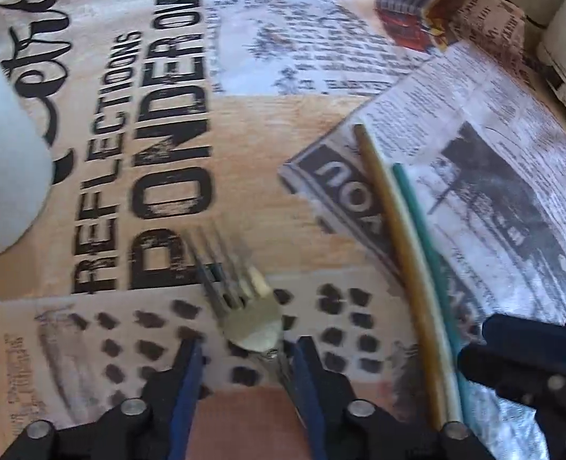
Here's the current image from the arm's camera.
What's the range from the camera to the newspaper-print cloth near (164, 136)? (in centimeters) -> 16.1 centimeters
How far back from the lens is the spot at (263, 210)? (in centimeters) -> 14.8 centimeters
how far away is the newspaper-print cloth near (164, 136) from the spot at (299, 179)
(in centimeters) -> 7.5 centimeters
